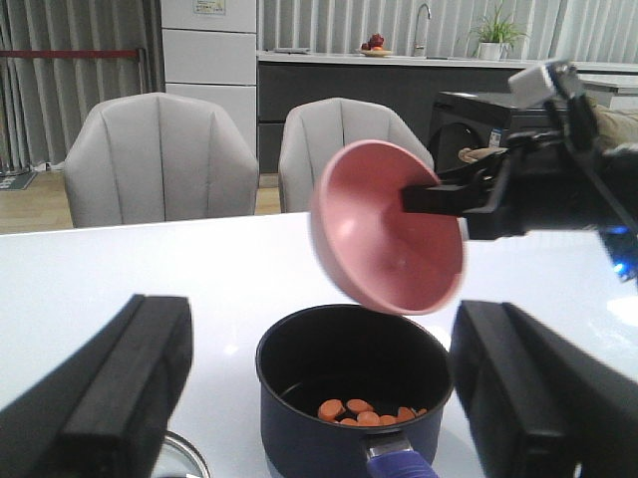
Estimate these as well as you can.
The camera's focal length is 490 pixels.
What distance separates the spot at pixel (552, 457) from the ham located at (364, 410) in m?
0.42
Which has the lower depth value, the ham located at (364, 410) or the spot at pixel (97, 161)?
ham located at (364, 410)
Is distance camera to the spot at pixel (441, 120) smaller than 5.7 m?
Yes
